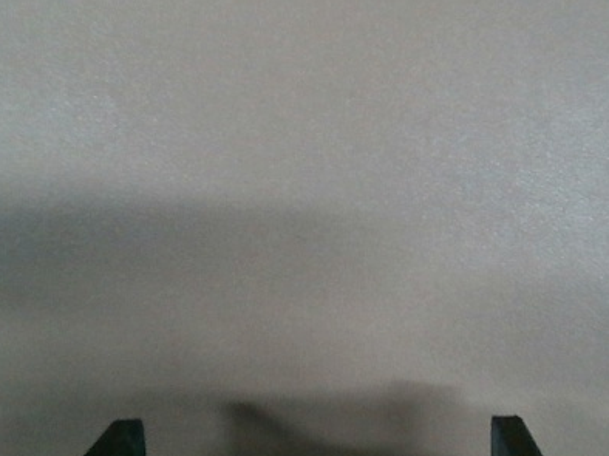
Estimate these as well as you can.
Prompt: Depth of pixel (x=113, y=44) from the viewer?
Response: 18.6 centimetres

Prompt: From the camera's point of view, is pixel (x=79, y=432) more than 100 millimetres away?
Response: Yes

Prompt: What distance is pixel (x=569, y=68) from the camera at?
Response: 17.1 centimetres

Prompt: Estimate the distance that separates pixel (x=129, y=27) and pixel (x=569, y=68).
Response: 13.4 centimetres

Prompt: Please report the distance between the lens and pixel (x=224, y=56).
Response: 18.2 centimetres

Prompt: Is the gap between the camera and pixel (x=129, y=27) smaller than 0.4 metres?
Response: Yes

